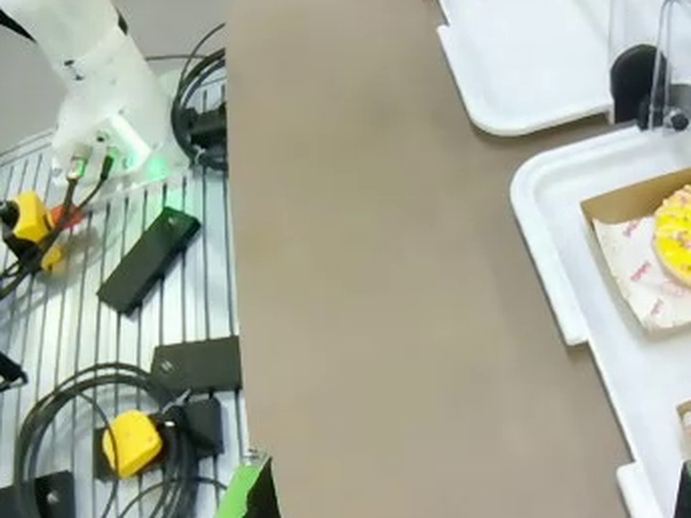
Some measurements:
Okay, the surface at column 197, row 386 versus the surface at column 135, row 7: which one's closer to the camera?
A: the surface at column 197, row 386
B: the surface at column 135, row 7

A

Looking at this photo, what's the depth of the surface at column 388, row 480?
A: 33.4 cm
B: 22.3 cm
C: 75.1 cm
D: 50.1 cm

D

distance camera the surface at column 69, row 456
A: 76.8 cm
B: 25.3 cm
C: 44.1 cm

A

